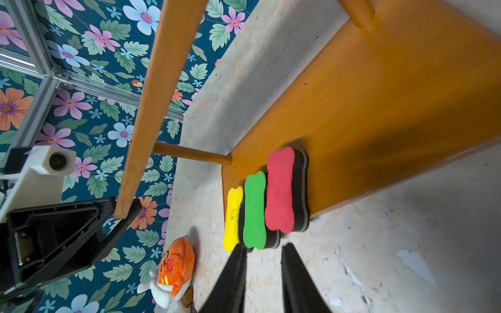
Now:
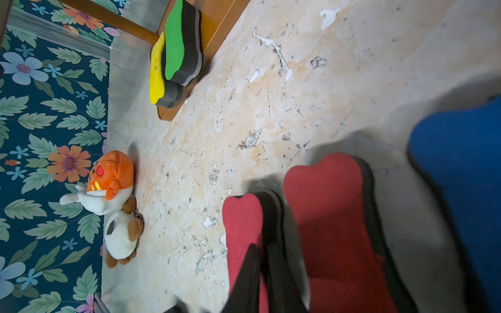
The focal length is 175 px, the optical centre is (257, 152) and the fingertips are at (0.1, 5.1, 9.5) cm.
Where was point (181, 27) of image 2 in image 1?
[263, 204]
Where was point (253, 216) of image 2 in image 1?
out of view
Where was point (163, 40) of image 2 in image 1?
[241, 196]
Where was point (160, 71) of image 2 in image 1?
[236, 226]
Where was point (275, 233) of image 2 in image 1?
out of view
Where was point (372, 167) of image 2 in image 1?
out of view
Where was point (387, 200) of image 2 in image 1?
out of view
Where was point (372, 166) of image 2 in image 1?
out of view
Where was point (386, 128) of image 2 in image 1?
out of view
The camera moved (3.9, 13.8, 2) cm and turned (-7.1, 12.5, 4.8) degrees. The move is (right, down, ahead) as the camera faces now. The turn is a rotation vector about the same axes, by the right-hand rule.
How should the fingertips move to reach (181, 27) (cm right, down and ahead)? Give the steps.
Match in image 1: (263, 204)
Lens distortion: small
Corrected for the turn = (263, 204) rotated by (7.1, -12.5, -4.8) degrees = (228, 183)
Disparity in y = 183 - 27 = 156 px
Pixels from centre = 183 - 152 = 31 px
Depth = (focal length × move down - pixels from centre × move ahead) / disparity = (175 × 13.8 - 31 × 2) / 156 = (2415 - 62) / 156 = 2353 / 156 = 15.1 cm
Right of the camera ≈ -6.7 cm
Down from the camera ≈ -10.1 cm
Offset = (right, down, depth) - fingertips = (-6.7, -10.1, 15.1) - (0.1, 5.1, 9.5) = (-6.8, -15.2, 5.6) cm
Would the fingertips close on that exact spot? no
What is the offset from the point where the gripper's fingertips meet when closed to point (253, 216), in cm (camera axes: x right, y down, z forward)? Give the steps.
Match in image 1: out of view, so can't triangulate
Depth ≈ 9.5 cm
Right of the camera ≈ -0.2 cm
Down from the camera ≈ 3.2 cm
Offset = (right, down, depth) - fingertips = (-0.2, 3.2, 9.5) - (0.1, 5.1, 9.5) = (-0.3, -1.9, 0.0) cm
Would the fingertips close on that exact spot? maybe
